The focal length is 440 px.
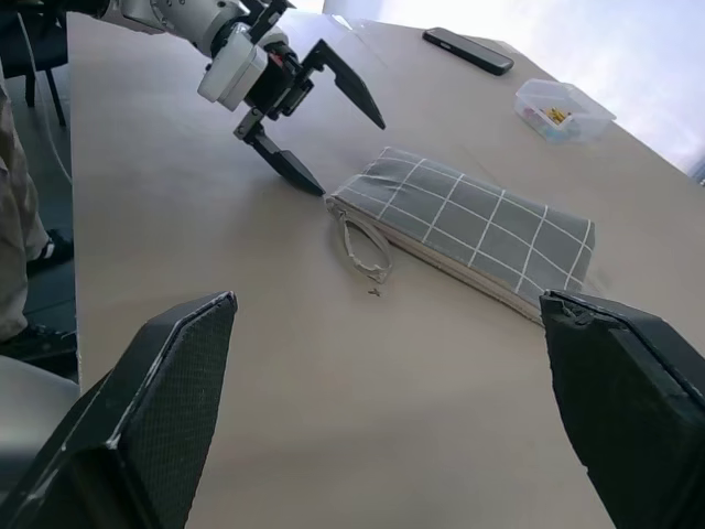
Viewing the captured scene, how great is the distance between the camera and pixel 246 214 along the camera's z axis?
33.6 centimetres

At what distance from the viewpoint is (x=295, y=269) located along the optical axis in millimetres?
307

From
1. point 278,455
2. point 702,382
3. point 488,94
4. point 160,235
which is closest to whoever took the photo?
point 702,382

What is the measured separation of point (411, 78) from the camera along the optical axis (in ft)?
2.109

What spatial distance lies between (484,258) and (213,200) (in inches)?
8.61

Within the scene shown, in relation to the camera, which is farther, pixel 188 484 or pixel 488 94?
pixel 488 94

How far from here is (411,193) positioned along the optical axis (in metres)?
0.385

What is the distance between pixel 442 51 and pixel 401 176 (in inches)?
19.98

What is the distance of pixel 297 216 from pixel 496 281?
163 mm

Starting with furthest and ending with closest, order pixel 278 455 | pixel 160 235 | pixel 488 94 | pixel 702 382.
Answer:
pixel 488 94 → pixel 160 235 → pixel 278 455 → pixel 702 382

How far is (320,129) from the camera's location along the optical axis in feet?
1.488

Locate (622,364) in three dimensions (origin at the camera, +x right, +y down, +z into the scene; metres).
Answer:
(0.045, 0.017, 0.070)

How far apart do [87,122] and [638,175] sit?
66.6 centimetres

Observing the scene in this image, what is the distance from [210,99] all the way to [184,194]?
0.074m

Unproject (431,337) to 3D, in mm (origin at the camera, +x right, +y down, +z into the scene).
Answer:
(57, 50, 292)

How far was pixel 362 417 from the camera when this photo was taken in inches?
9.33

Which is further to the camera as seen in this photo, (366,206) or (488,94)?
(488,94)

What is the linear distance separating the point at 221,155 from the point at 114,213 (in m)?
0.112

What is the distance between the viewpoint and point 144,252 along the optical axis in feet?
0.944

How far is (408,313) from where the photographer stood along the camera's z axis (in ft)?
0.994

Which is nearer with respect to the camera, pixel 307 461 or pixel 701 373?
pixel 701 373

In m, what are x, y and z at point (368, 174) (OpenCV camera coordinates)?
(0.020, -0.081, 0.397)

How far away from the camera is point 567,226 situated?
391 millimetres
